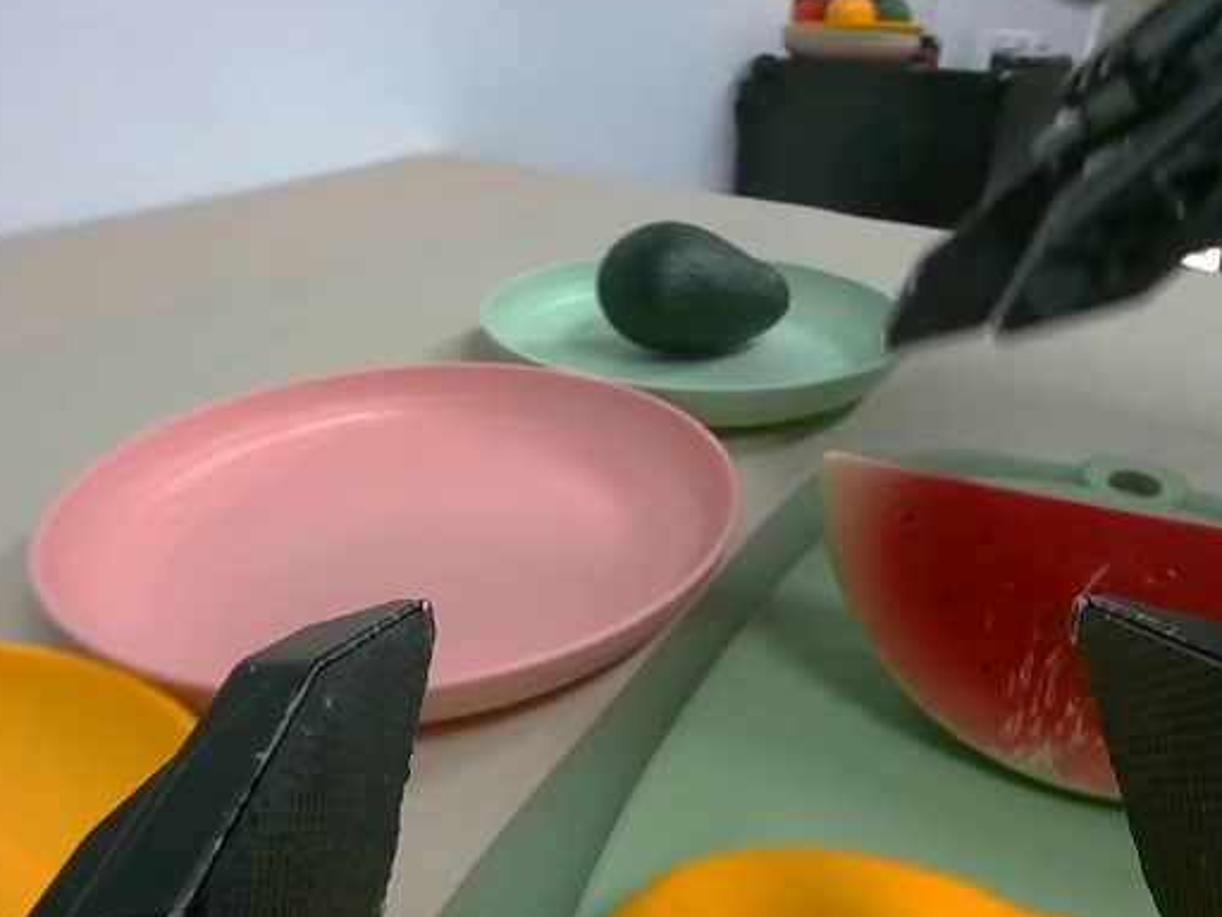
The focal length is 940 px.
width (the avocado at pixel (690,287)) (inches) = 2.9
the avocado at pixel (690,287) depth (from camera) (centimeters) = 37.1
